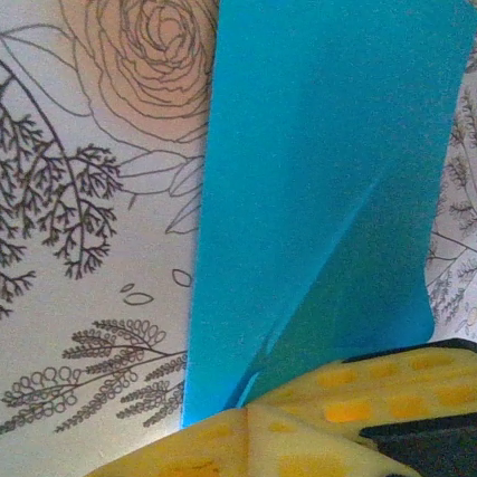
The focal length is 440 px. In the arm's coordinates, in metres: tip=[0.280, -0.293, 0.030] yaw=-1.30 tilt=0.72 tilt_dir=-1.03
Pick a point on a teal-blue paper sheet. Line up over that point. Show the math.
Teal-blue paper sheet: pixel (334, 94)
Where the gripper would land: (210, 400)
Error right in the picture ≈ 0.037 m
Error up in the picture ≈ 0.071 m
Picture right, in the arm's axes = (cos(yaw), sin(yaw)) = (cos(-1.30), sin(-1.30)) = (0.267, -0.964)
Picture up, in the arm's axes = (-sin(yaw), cos(yaw)) = (0.964, 0.267)
Move = error right * picture right + error up * picture up = 0.037 * (0.267, -0.964) + 0.071 * (0.964, 0.267) = (0.078, -0.017) m
Goal = tip + move = (0.280, -0.293) + (0.078, -0.017) = (0.358, -0.310) m
Length of the move = sqrt(0.078^2 + (-0.017)^2) = 0.080 m
Lined up before moving (within 0.02 m)? 0.080 >= 0.02, so no
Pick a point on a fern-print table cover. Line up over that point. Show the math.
Fern-print table cover: pixel (41, 162)
Where the gripper would land: (210, 400)
Error right in the picture ≈ -0.030 m
Error up in the picture ≈ 0.057 m
Picture right, in the arm's axes = (cos(yaw), sin(yaw)) = (cos(-1.30), sin(-1.30)) = (0.267, -0.964)
Picture up, in the arm's axes = (-sin(yaw), cos(yaw)) = (0.964, 0.267)
Move = error right * picture right + error up * picture up = -0.030 * (0.267, -0.964) + 0.057 * (0.964, 0.267) = (0.047, 0.044) m
Goal = tip + move = (0.280, -0.293) + (0.047, 0.044) = (0.327, -0.249) m
Length of the move = sqrt(0.047^2 + 0.044^2) = 0.064 m
Lined up before moving (within 0.02 m)? 0.064 >= 0.02, so no
